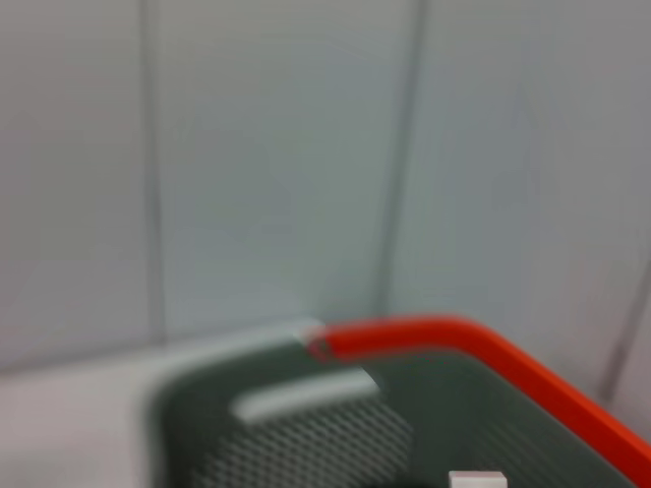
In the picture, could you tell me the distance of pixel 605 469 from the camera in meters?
0.375

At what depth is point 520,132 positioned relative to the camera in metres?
0.611

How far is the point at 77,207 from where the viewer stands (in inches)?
25.67

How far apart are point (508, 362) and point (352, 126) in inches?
15.33

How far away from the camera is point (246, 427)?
0.441m

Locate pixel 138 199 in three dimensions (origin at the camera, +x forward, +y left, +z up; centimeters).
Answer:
(67.5, 21.0, 5.2)

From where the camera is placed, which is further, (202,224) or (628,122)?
(202,224)

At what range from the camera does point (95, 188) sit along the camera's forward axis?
65.1 centimetres

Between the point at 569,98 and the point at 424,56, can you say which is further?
the point at 424,56

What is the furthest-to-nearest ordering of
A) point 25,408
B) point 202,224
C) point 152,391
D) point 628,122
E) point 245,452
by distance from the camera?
point 202,224 > point 25,408 > point 628,122 > point 245,452 > point 152,391

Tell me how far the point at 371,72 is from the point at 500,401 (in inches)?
16.52

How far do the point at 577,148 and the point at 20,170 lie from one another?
53.1cm

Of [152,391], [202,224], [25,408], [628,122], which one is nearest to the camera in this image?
[152,391]

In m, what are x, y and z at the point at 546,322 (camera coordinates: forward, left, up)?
(0.617, -0.214, -0.075)

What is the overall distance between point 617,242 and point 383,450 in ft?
0.876

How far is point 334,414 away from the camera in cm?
47.3

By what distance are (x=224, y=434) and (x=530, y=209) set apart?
1.205ft

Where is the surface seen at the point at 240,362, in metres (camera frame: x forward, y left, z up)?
(0.409, 0.060, -0.077)

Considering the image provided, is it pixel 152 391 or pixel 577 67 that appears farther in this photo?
pixel 577 67

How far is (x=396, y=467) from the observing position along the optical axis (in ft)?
1.691

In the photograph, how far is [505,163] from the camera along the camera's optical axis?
633 mm

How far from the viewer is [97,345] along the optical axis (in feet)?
2.382

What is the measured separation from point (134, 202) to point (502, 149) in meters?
0.395
